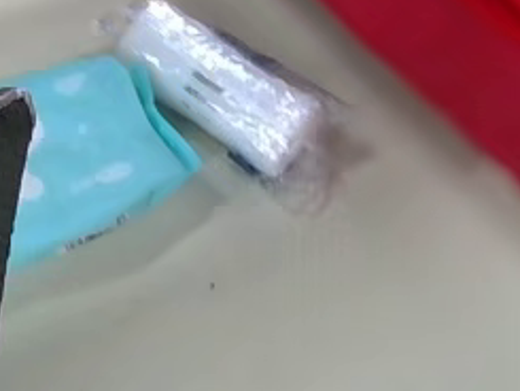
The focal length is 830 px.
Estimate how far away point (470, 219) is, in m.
0.250
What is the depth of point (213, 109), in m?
0.252
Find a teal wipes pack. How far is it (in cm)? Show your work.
Position in the image: (102, 160)
Opposite edges: (53, 69), (110, 229)
Size in the image = √((110 − 53)² + (229 − 69)²) = 170 px
Real size ≈ 5.0 cm
Distance = focal length × real size / size in the image = 830 × 5.0 / 170 = 24.4 cm
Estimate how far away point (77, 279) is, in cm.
23.2
